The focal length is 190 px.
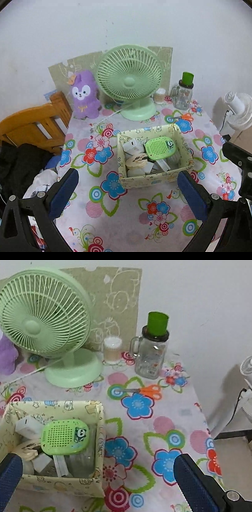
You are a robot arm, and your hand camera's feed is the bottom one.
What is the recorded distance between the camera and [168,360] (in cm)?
62.7

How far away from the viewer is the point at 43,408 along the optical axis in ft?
1.114

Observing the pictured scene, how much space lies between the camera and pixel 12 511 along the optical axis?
0.841 ft

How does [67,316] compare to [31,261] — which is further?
[31,261]

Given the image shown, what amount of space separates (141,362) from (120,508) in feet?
1.199

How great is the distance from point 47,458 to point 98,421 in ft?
0.408

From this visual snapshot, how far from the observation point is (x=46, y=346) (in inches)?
14.30

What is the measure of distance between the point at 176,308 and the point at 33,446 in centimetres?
54.9

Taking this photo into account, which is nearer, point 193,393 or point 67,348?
point 67,348

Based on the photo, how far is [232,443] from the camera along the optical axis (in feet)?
4.111

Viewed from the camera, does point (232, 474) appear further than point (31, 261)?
Yes

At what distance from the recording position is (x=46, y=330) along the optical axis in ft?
1.080

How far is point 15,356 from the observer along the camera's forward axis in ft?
1.677

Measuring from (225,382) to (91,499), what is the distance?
0.774 metres

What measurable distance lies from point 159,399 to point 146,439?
0.130 meters

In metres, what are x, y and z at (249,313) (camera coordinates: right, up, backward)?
(0.473, 0.277, -0.564)

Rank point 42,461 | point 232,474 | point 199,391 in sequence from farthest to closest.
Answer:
1. point 232,474
2. point 199,391
3. point 42,461

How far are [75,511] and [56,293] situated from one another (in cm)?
39.3

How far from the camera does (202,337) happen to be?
0.635 metres

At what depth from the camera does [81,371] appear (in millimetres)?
522

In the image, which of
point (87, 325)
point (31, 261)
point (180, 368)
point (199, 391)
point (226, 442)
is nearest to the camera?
point (87, 325)

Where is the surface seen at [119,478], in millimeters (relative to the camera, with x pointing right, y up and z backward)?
(-9, -180, -340)

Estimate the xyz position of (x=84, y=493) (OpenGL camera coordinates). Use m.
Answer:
(-0.062, -0.173, -0.266)
